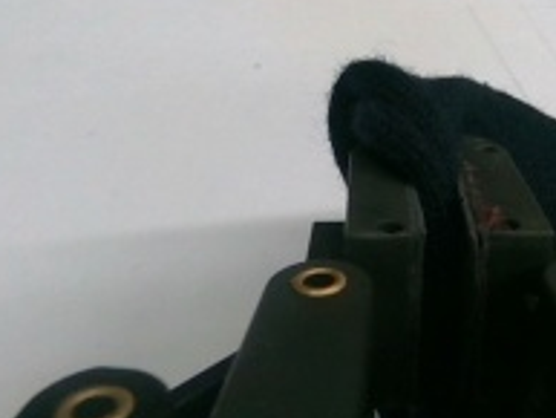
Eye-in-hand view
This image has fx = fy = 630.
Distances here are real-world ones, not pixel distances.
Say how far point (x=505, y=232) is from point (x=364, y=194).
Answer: 2.2 cm.
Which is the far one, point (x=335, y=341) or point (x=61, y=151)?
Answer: Point (x=61, y=151).
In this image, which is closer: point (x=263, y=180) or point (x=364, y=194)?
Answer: Point (x=364, y=194).
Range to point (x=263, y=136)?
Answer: 22.3 cm.
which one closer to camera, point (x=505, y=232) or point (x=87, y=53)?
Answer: Point (x=505, y=232).
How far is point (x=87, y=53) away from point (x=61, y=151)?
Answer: 4.7 cm.
